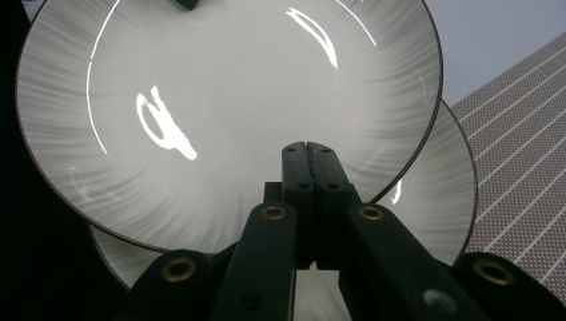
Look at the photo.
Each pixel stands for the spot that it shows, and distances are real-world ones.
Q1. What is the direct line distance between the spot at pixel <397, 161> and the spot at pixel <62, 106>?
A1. approximately 6.1 inches

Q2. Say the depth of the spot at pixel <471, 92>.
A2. approximately 8.5 inches

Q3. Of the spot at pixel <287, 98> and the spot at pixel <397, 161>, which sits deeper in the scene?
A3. the spot at pixel <287, 98>

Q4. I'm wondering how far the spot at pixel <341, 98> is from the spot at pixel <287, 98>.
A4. approximately 1.2 inches

